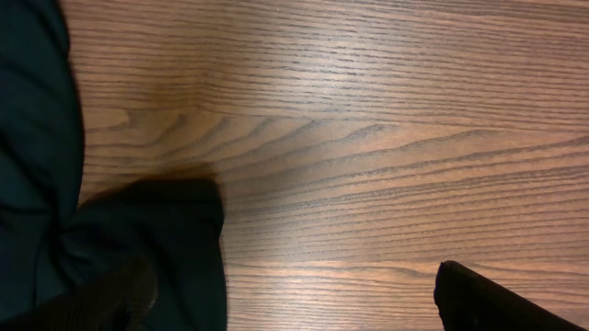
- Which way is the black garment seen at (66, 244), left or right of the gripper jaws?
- left
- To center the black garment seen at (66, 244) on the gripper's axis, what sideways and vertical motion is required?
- left 0.162 metres, then down 0.070 metres
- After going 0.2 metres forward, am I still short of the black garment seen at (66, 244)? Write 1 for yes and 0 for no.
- 0
